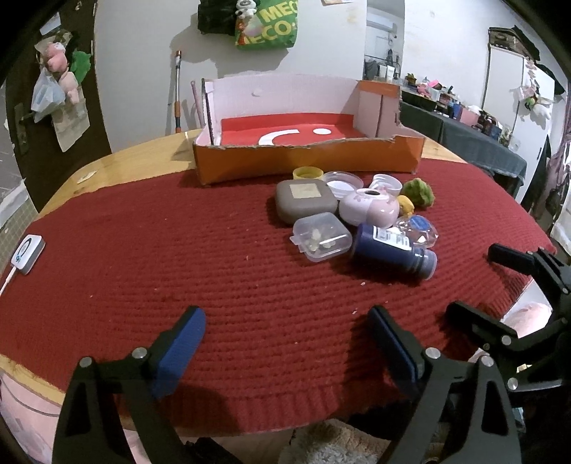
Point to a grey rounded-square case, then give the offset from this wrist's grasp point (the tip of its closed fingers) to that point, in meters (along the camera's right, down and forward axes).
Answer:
(305, 200), offset (0.015, -0.071, 0.033)

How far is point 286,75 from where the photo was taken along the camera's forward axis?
0.303 m

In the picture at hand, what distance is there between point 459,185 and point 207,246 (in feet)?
1.130

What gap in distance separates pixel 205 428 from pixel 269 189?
198mm

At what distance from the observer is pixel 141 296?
0.121 meters

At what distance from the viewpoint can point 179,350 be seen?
0.078 meters

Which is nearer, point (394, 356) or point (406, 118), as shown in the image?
point (394, 356)

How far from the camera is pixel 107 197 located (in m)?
0.216

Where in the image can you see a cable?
[8,278]

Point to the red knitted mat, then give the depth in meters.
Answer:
(178, 250), 0.151 meters

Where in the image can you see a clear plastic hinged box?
[321, 236]

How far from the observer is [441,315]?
111 mm

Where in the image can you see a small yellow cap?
(308, 174)

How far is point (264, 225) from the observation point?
0.170 meters

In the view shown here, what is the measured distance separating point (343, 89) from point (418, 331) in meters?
0.417

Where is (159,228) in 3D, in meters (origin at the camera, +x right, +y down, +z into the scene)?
(-0.111, -0.016, 0.169)

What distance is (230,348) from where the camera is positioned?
0.103 m

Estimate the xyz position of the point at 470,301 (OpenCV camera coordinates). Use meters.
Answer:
(0.136, 0.039, 0.115)

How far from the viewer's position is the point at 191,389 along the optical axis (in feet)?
0.280

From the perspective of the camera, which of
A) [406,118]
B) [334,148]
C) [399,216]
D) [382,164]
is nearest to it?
[399,216]

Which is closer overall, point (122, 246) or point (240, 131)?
point (122, 246)

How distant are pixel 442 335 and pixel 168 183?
29.8 centimetres

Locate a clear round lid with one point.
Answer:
(342, 180)
